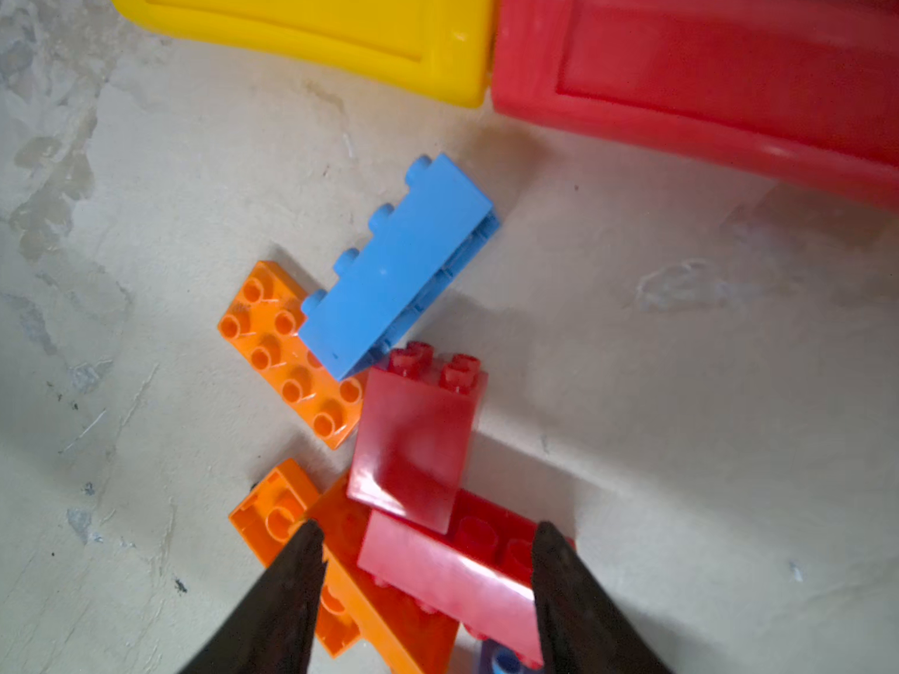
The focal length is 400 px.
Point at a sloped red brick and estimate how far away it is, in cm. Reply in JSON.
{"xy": [412, 445], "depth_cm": 11.5}
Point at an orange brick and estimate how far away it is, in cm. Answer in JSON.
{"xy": [389, 615], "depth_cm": 12.4}
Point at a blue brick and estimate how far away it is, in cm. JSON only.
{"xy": [401, 264], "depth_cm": 10.8}
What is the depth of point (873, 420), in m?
0.11
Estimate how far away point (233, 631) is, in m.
0.07
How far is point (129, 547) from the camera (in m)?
0.19
